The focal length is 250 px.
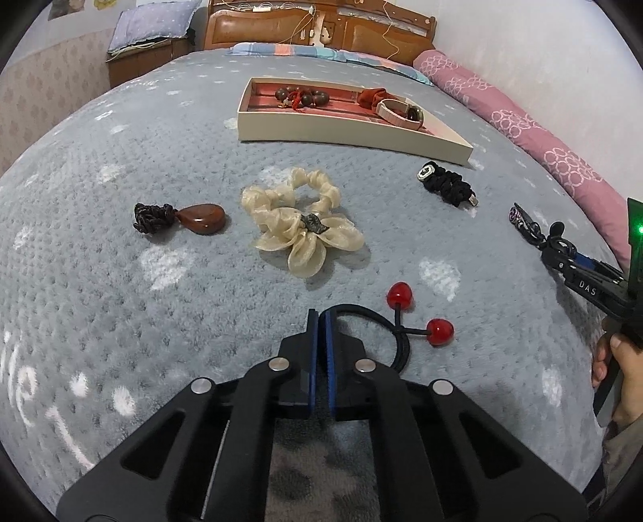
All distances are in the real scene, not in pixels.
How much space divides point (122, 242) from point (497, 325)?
270 mm

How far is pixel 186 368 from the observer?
95mm

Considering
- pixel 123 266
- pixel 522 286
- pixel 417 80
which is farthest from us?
pixel 417 80

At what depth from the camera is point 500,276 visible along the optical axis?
6.87 inches

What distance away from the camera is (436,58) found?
118.5cm

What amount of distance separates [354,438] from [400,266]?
0.370ft

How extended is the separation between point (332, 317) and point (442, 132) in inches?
15.89

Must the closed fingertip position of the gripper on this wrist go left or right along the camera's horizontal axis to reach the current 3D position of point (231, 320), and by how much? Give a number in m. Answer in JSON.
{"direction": "left", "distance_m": 0.046}

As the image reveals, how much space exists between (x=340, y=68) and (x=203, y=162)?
1066mm

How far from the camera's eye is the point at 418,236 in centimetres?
18.9

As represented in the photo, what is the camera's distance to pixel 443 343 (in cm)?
11.9

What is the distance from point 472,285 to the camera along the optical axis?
0.530ft

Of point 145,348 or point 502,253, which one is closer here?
point 145,348

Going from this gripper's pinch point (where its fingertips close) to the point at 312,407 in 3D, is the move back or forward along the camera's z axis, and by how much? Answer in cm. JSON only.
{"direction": "back", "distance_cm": 6.5}

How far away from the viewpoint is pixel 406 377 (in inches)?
4.30

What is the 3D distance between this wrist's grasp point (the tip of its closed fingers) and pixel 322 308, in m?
0.007

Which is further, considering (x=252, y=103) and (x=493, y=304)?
(x=252, y=103)

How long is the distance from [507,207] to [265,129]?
1.085ft

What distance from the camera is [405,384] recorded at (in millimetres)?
67

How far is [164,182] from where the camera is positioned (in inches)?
7.11

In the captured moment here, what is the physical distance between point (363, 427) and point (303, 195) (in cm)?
16.8

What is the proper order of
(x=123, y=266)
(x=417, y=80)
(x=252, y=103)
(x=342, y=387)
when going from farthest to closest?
(x=417, y=80), (x=252, y=103), (x=123, y=266), (x=342, y=387)

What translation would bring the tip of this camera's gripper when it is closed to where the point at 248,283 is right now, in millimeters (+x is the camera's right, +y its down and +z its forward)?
(-41, -19, 6)

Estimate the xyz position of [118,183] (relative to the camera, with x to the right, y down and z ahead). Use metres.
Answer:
(-0.193, -0.069, 0.170)

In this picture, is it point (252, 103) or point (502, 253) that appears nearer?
point (502, 253)

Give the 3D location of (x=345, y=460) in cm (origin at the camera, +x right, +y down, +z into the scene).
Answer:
(1.0, 8.7, 7.9)

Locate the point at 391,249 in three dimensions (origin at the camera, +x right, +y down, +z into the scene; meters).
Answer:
(0.050, -0.005, 0.173)
